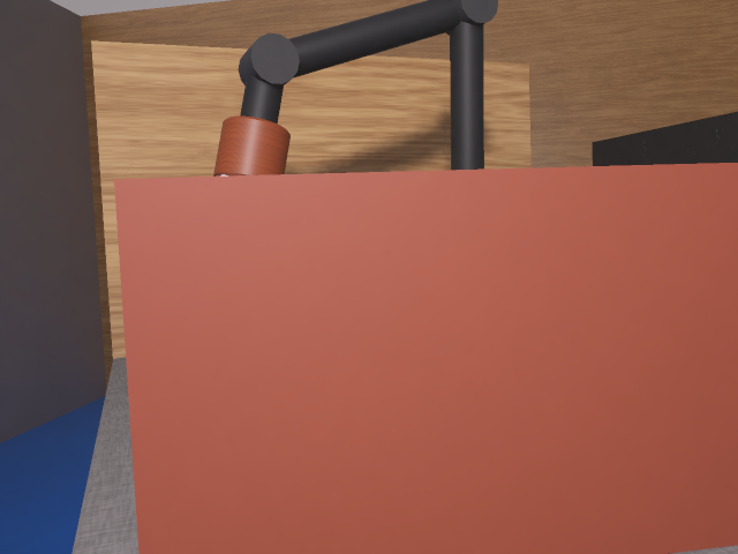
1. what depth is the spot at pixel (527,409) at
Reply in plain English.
Depth: 0.276 m.
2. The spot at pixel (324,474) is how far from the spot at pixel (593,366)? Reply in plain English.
It's about 0.121 m.
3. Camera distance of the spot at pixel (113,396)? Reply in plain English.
0.622 m, roughly.
